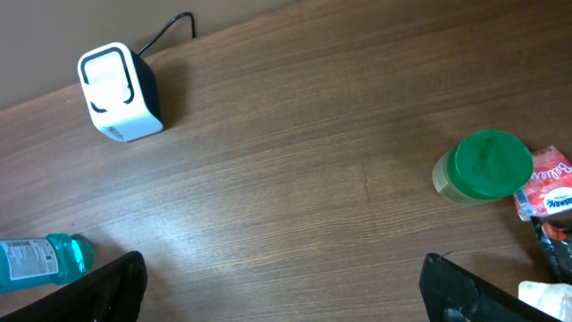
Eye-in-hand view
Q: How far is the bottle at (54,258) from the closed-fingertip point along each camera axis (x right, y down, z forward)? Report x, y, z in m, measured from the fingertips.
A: (-0.312, 0.100, 0.297)
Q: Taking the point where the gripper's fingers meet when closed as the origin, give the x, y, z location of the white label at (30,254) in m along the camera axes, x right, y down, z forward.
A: (-0.323, 0.086, 0.273)
